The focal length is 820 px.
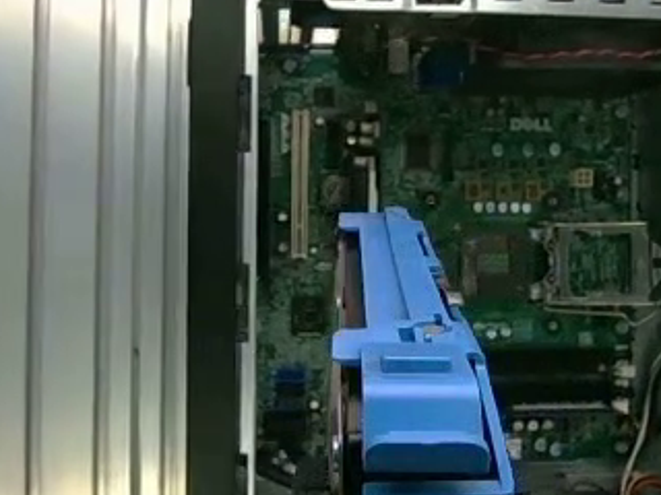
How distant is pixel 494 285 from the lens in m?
0.489

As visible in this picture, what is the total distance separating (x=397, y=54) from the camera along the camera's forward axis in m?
0.454

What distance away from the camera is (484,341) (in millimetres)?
491

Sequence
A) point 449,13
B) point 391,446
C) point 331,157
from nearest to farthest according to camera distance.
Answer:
point 391,446
point 449,13
point 331,157

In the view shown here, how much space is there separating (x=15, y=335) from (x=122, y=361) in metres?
0.065

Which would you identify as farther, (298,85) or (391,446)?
(298,85)

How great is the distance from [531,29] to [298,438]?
0.873ft

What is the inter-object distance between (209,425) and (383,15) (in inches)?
7.15

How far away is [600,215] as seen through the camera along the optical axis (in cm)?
49.1

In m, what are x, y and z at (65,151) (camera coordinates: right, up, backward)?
(-0.159, 0.058, -0.492)

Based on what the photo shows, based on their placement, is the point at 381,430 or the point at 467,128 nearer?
the point at 381,430

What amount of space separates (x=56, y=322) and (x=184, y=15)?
0.656ft

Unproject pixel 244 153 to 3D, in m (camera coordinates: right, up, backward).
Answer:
(-0.034, 0.038, -0.328)

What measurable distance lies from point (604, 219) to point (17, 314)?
355mm

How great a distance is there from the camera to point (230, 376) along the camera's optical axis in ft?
1.074

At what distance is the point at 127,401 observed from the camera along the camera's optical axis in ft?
1.641

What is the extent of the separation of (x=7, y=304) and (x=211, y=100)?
24.3cm

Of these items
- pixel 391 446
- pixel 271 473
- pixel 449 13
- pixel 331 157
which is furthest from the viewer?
pixel 331 157

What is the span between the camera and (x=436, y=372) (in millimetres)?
130

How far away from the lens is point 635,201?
48.6cm

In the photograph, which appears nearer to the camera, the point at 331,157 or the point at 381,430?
the point at 381,430

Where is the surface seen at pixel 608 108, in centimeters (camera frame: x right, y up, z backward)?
(16.9, 8.5, -48.9)

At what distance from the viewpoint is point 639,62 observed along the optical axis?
0.345 m
